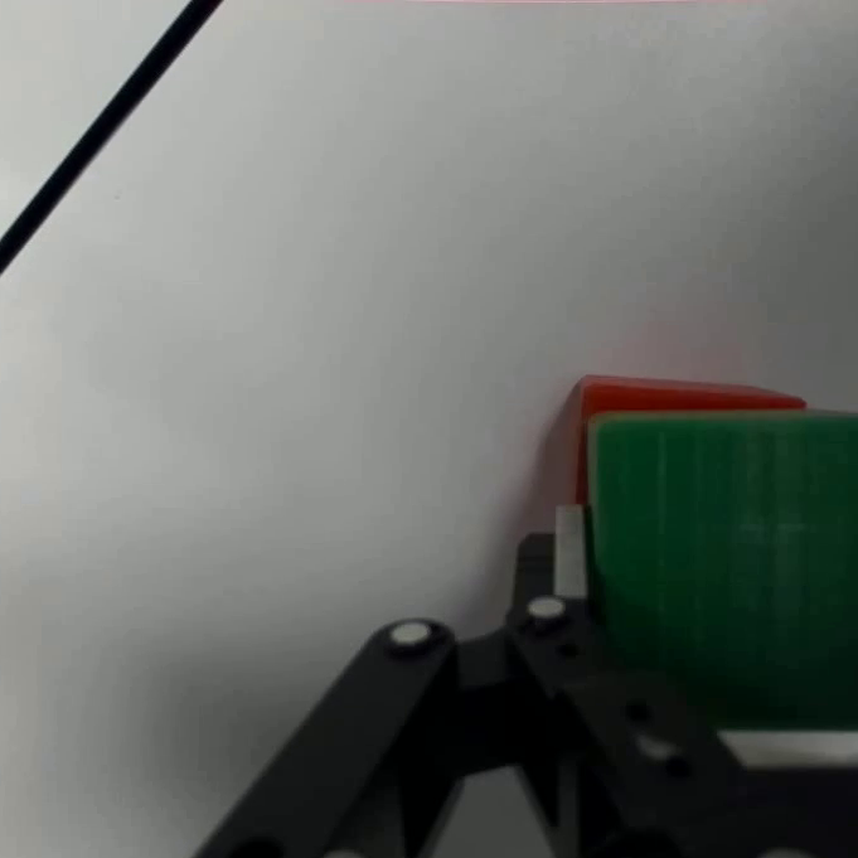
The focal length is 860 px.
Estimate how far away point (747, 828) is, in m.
0.08
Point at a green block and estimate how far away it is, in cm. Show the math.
Pixel: (747, 502)
Endpoints: (752, 413), (752, 727)
Size in pixels = 727 - 413 = 314 px
Physical size ≈ 5.1 cm
Distance = focal length · physical size / size in pixels = 860 · 5.1 / 314 = 14.0 cm
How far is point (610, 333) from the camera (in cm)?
23.6
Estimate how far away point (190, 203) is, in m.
0.23
